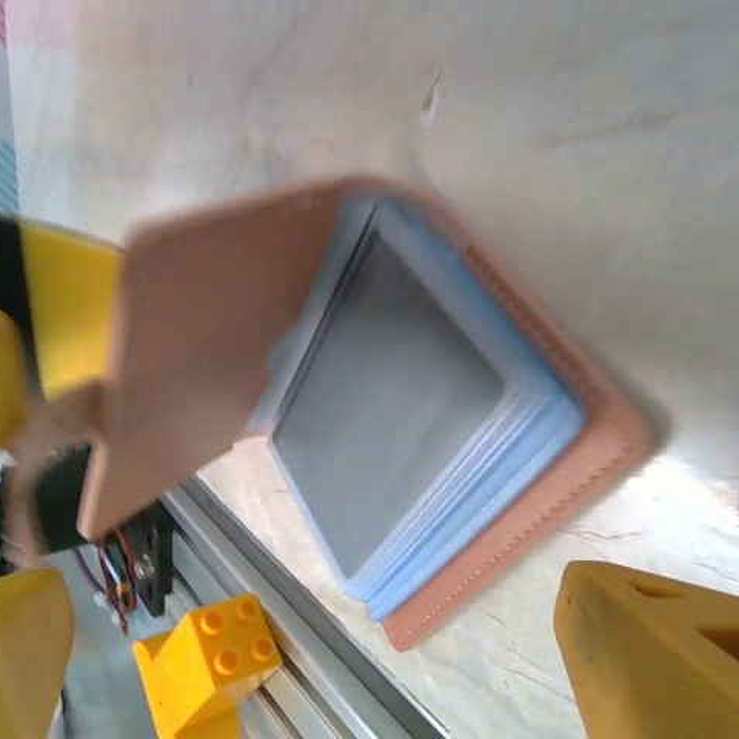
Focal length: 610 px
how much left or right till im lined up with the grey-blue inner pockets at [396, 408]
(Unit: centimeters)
right by 2.2
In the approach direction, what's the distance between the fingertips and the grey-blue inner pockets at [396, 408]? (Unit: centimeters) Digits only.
6.9
